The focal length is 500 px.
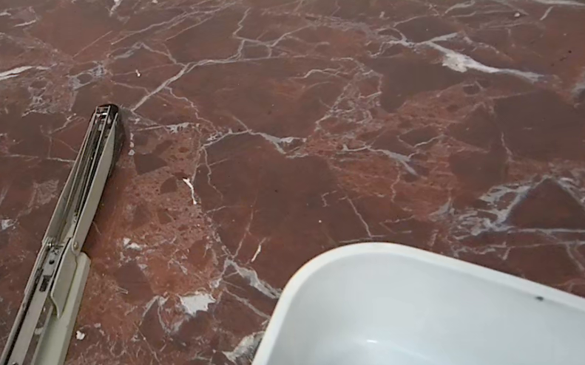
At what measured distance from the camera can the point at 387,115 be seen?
1.445ft

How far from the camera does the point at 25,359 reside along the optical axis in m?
0.271

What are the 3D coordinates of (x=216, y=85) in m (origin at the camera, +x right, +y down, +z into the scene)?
(-0.071, -0.085, 0.473)

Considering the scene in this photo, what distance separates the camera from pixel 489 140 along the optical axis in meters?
0.421

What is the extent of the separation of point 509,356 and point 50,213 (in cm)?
29.9

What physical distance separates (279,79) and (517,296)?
0.266 m

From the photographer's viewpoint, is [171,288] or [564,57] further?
[564,57]

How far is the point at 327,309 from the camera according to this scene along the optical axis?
0.945 feet

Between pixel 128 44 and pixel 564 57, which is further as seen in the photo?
pixel 128 44

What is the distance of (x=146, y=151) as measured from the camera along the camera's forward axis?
41.7cm

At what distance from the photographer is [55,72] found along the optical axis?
500mm

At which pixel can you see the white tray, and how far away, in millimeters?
[532, 340], 280 millimeters

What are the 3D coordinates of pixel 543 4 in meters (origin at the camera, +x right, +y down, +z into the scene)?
(0.202, -0.149, 0.527)

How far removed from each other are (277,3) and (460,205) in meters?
0.289

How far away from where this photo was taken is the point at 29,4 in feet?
2.004

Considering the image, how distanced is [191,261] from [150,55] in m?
0.252

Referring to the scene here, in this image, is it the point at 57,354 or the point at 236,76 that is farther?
the point at 236,76

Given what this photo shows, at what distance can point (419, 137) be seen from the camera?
0.425 m
